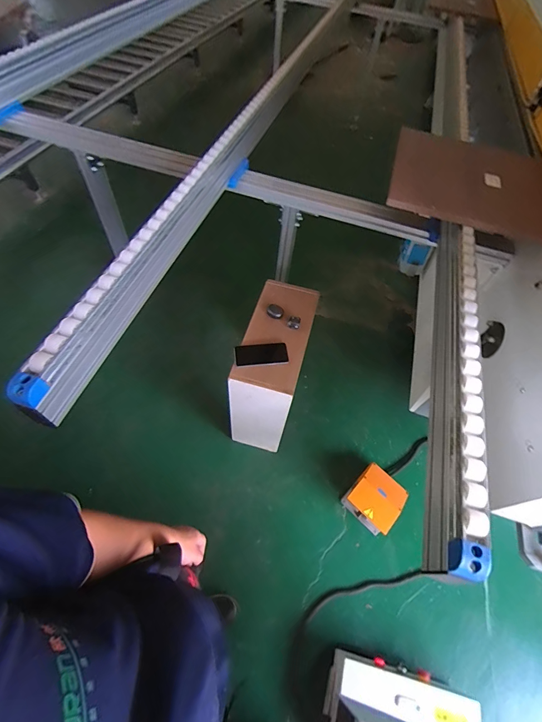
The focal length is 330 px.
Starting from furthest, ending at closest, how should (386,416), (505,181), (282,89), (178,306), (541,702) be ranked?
(178,306) → (386,416) → (282,89) → (541,702) → (505,181)

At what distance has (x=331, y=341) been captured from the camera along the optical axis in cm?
186.0

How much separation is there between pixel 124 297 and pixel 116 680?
2.022 ft

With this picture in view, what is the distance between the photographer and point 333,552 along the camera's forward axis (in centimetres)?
122.4

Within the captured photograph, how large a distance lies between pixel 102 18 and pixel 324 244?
1.630 m

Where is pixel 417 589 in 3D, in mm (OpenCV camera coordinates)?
(516, 807, 1179)

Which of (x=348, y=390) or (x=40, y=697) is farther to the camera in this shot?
(x=348, y=390)

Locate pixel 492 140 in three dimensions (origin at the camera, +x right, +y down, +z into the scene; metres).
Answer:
(1.003, -1.000, 1.513)

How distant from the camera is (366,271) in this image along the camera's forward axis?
6.619ft

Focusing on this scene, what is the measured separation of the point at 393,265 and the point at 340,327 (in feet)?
1.751

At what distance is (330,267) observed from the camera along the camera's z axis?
203.2 centimetres

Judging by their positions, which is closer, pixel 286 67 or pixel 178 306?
pixel 286 67

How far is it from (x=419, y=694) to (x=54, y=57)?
2.876m

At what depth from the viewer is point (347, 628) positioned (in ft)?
3.604

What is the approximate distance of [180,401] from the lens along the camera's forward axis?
1640 mm

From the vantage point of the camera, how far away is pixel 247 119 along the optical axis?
42.94 inches

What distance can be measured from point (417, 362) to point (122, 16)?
242.0 cm

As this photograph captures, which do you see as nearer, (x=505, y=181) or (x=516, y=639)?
(x=505, y=181)

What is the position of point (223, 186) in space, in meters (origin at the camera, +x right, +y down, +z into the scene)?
(-0.150, -0.553, 1.055)

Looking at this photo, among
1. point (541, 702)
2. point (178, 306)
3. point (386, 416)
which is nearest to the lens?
point (541, 702)

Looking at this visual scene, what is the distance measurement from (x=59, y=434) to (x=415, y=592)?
1635mm

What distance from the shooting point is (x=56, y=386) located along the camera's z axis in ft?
1.883

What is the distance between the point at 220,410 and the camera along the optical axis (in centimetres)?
161.1
